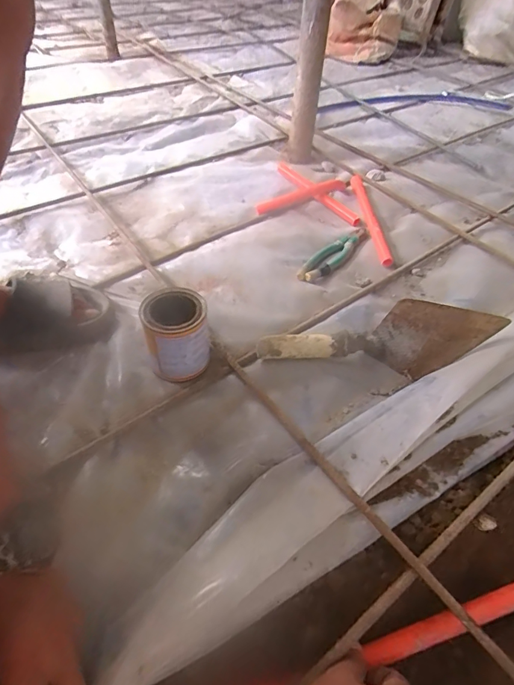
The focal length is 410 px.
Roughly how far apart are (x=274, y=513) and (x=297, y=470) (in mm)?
66

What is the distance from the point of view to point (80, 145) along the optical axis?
1147 mm

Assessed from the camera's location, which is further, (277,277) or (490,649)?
(277,277)

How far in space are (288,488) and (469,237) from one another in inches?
25.78

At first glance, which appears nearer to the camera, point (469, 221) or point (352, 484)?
point (352, 484)

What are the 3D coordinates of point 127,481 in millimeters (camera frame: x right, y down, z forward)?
(-150, 161, 479)

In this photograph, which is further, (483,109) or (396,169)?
(483,109)

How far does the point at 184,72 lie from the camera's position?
65.15 inches

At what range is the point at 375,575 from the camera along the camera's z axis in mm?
419

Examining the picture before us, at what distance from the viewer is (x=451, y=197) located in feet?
3.172

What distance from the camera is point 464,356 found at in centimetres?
56.4

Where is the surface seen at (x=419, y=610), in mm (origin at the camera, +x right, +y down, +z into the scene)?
(173, 286, 441)

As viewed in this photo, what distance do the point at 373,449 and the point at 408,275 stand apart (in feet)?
1.288

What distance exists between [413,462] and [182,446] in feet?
0.900

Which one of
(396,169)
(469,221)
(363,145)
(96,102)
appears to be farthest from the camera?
(96,102)

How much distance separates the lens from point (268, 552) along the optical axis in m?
0.380

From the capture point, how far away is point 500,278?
2.534ft

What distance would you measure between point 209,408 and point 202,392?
27 mm

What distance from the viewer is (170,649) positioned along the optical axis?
0.328 meters

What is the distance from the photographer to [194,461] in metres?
0.494

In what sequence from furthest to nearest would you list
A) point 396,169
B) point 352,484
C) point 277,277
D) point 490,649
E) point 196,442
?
point 396,169, point 277,277, point 196,442, point 352,484, point 490,649

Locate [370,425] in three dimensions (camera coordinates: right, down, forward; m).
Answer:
(0.137, 0.100, 0.499)

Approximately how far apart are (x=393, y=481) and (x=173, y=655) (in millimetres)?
277
